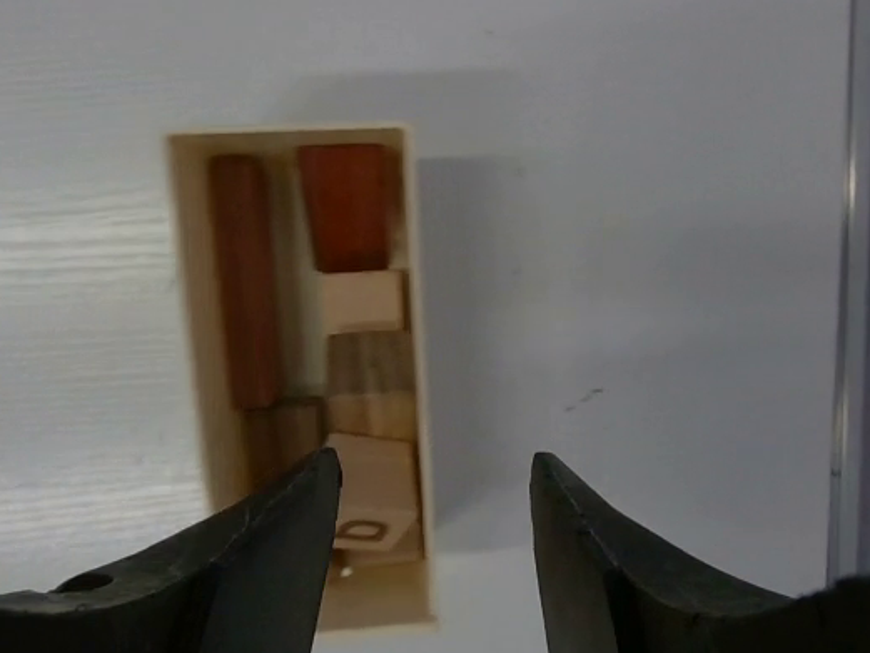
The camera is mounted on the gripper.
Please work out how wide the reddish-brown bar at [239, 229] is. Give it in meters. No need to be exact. Somewhere near 0.02 m.
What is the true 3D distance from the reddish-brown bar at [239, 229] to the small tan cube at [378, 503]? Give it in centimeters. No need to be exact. Close to 10 cm.
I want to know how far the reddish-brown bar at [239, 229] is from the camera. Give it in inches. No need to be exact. Close to 9 in.
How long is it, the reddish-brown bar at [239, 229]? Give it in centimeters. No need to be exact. It's about 9 cm long.
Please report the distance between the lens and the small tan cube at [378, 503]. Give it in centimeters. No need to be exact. 21 cm from the camera.
